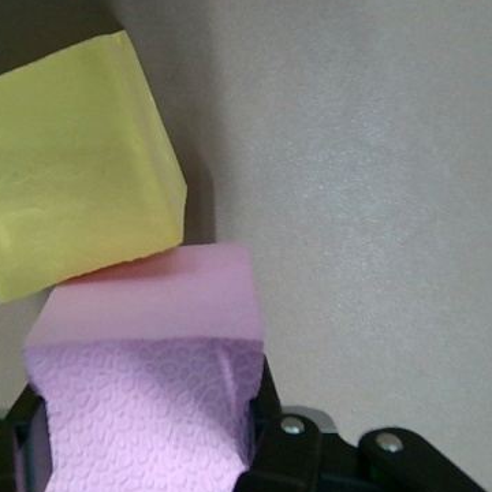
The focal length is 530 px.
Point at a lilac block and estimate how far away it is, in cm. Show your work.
Pixel: (142, 351)
Opposite edges: (31, 379), (260, 375)
Apparent size = sqrt((260 - 31)**2 + (379 - 375)**2) = 229 px
True size ~ 5.5 cm
Distance from the camera = focal length * true size / apparent size = 530 * 5.5 / 229 = 12.7 cm
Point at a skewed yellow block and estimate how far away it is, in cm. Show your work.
Pixel: (52, 160)
Opposite edges: (15, 69), (91, 270)
Apparent size = sqrt((91 - 15)**2 + (270 - 69)**2) = 215 px
True size ~ 5.8 cm
Distance from the camera = focal length * true size / apparent size = 530 * 5.8 / 215 = 14.3 cm
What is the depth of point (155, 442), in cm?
12.6
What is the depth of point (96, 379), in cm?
12.5
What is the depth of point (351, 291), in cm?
21.8
